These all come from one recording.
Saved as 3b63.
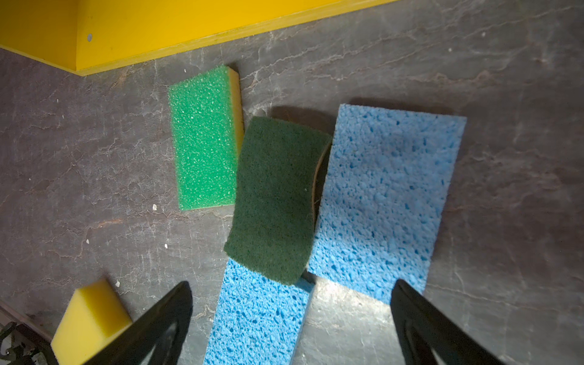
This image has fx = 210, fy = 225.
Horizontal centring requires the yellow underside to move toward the right.
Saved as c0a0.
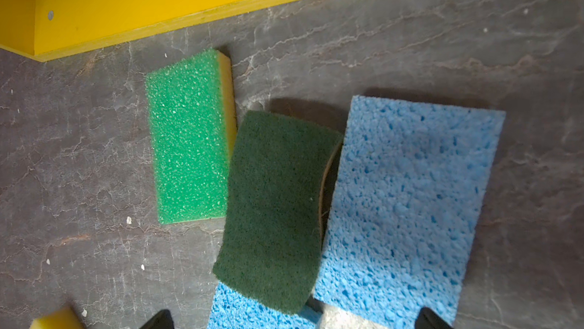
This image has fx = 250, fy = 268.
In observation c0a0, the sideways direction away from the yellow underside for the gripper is right.
